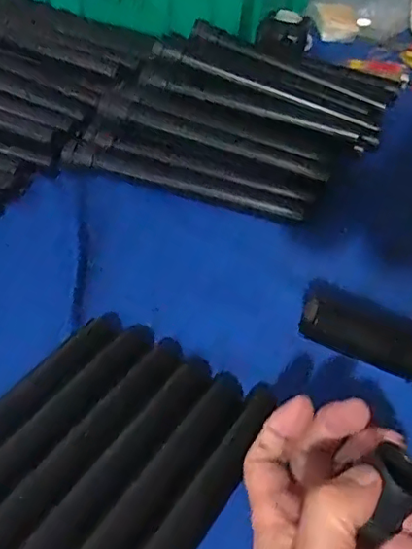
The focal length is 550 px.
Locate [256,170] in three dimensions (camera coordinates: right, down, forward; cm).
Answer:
(4.9, -10.2, 53.9)

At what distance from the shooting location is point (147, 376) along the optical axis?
374 mm

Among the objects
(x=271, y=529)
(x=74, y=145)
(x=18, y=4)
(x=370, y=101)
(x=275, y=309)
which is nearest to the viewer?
(x=271, y=529)

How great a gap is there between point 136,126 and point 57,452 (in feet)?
1.156

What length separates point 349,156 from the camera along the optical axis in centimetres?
57.4

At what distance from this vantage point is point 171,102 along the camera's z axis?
59.2cm

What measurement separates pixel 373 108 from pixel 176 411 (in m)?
0.442

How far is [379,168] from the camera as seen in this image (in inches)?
22.67

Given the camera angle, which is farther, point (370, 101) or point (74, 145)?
point (370, 101)

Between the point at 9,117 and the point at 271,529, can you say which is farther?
the point at 9,117

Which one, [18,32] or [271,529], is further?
[18,32]

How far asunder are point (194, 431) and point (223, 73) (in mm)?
410

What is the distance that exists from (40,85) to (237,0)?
31.0cm

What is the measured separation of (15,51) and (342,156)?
0.400 metres

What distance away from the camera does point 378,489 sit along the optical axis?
24.1cm

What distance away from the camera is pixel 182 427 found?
35.9cm

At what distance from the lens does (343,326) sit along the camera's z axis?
0.321m

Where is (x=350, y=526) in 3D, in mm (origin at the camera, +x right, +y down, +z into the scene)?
(57, 100, 228)

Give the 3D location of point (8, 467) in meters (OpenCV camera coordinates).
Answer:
(-0.116, 0.113, 0.328)

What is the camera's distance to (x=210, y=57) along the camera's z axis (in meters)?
0.636

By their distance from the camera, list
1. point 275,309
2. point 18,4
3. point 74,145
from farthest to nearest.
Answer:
point 18,4
point 74,145
point 275,309

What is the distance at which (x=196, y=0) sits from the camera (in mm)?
764

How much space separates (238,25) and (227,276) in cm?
46.4
